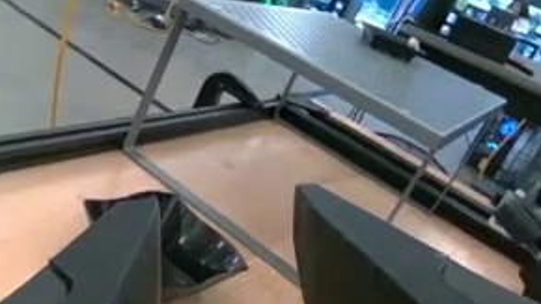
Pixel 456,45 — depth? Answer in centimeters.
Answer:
113.4 centimeters.
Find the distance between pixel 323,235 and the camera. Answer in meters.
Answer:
0.093 meters.
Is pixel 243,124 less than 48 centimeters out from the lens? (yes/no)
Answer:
No.
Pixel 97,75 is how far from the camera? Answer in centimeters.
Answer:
284.1 centimeters.
